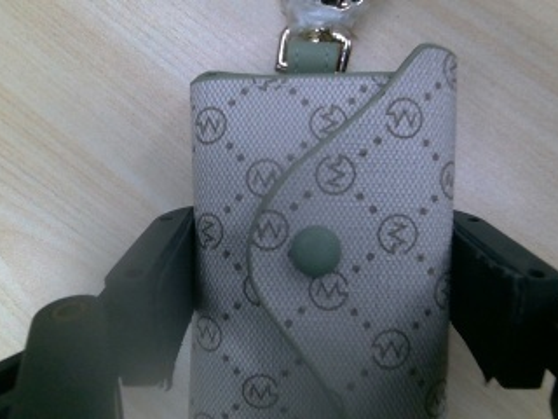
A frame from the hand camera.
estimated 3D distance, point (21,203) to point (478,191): 13.3 centimeters.
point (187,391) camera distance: 11.2 centimeters.
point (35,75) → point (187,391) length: 10.3 centimeters.
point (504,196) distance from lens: 10.4 centimeters.
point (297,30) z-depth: 9.7 centimeters.
